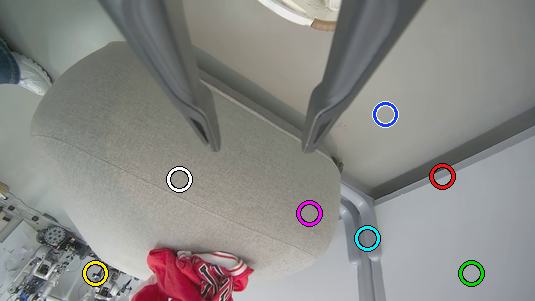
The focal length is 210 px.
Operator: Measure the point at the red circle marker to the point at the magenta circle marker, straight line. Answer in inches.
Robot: Around 14.8 inches
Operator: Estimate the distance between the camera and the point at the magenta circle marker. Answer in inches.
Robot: Around 14.2 inches
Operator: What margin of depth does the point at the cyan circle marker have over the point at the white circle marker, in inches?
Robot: Around 10.8 inches
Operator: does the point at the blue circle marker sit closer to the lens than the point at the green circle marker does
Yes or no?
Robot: No
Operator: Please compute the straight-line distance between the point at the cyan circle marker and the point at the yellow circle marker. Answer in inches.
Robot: Around 142.5 inches
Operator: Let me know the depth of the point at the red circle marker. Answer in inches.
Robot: Around 18.8 inches
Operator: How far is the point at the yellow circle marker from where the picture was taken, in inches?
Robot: Around 104.8 inches
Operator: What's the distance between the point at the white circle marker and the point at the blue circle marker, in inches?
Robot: Around 18.4 inches
